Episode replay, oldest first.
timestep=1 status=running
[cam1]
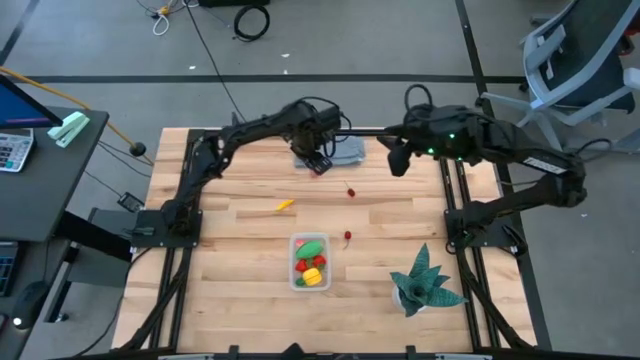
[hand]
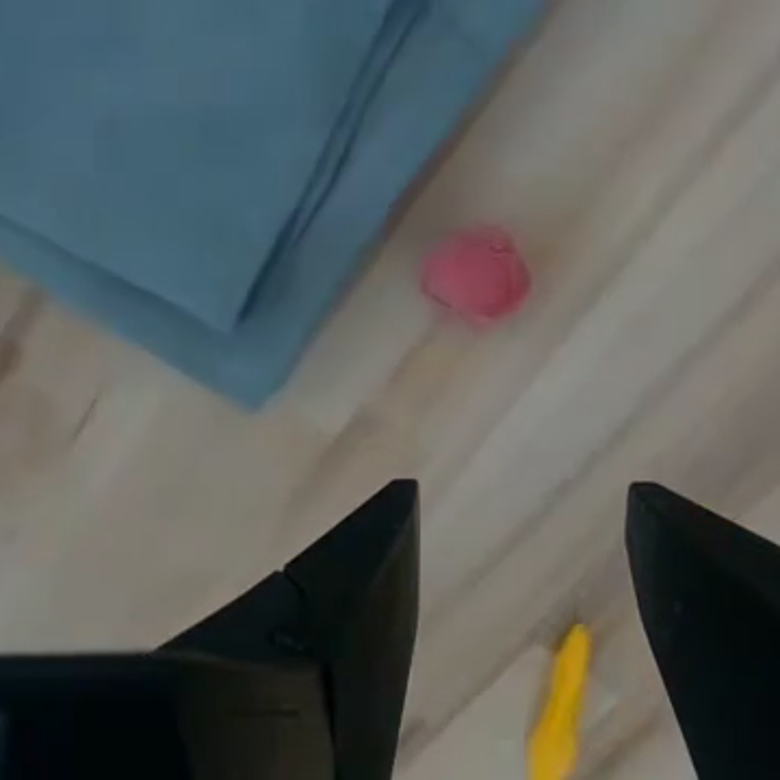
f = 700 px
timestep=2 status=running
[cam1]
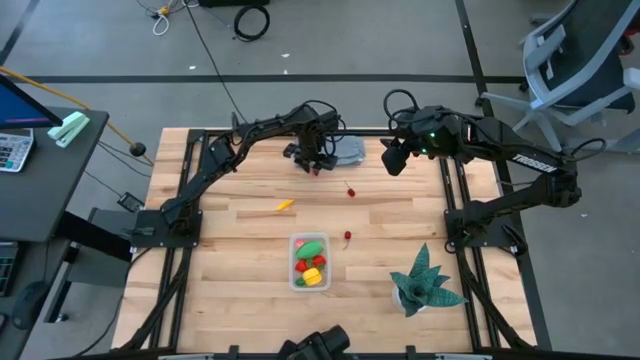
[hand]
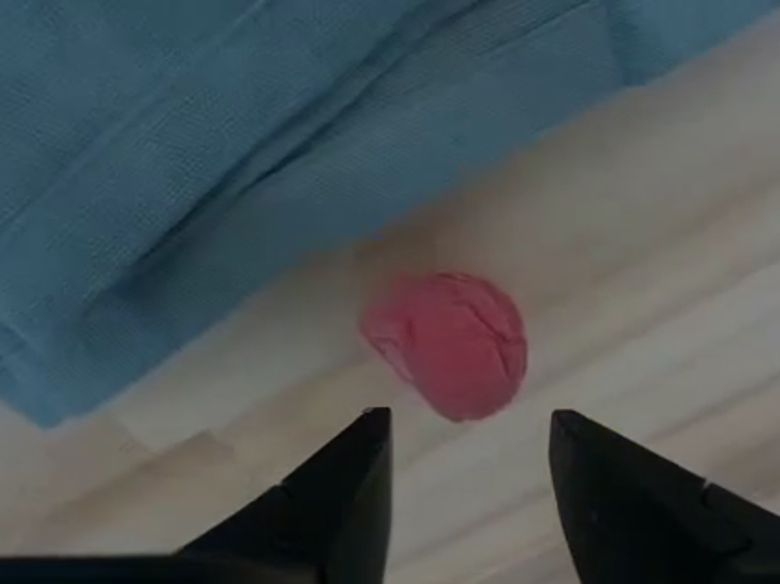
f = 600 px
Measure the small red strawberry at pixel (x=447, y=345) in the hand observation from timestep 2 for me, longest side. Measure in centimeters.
3.1 cm
